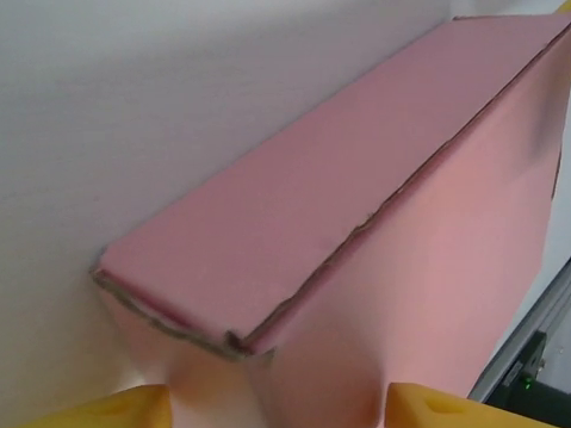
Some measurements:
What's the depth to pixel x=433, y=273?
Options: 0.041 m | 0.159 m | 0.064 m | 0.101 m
0.101 m
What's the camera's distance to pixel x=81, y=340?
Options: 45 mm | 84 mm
84 mm
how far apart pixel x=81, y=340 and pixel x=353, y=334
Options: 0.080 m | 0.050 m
0.050 m
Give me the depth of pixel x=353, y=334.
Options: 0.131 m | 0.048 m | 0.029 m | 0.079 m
0.079 m
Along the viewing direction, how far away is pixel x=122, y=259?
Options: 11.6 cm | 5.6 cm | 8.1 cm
8.1 cm
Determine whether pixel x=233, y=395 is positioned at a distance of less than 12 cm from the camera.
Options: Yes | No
Yes
